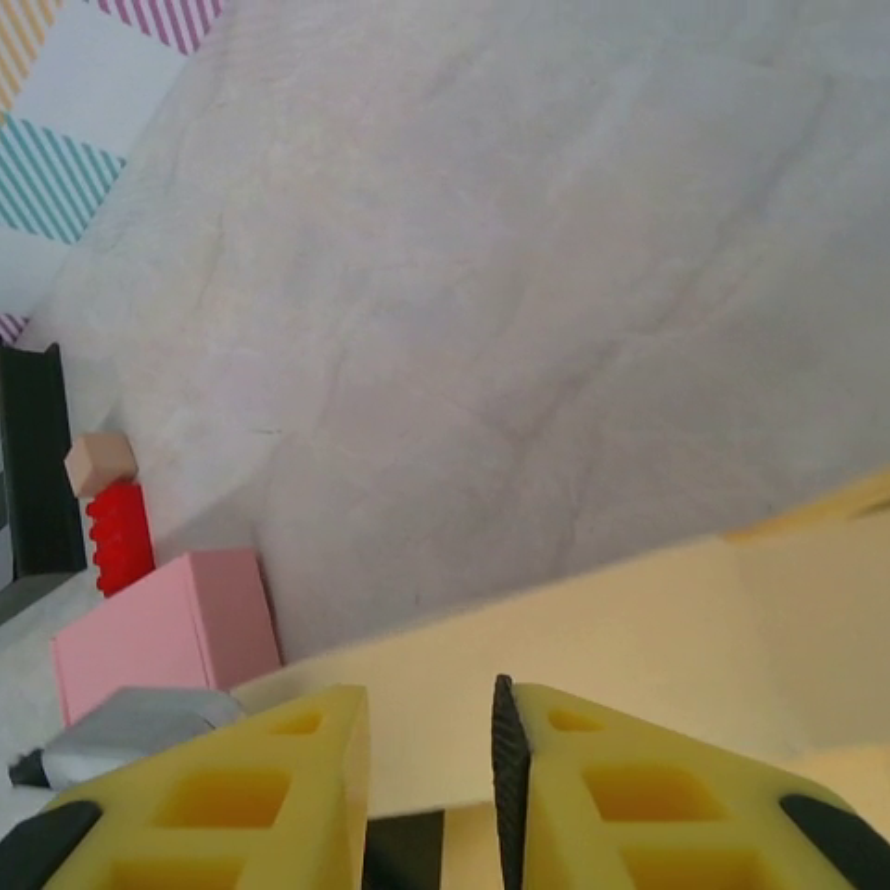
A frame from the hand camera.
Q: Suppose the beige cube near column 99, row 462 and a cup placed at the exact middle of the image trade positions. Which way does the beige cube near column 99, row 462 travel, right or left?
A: right
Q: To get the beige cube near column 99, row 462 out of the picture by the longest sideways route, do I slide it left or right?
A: right
